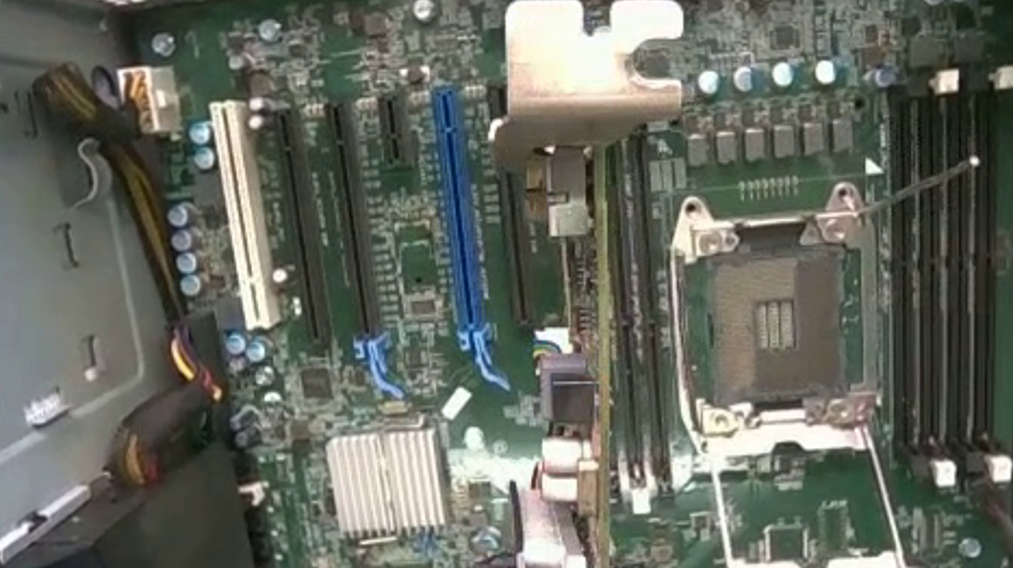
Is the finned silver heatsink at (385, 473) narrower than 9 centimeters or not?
Yep.

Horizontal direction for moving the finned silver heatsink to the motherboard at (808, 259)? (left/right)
Right.

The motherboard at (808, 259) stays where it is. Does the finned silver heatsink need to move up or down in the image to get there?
Up.

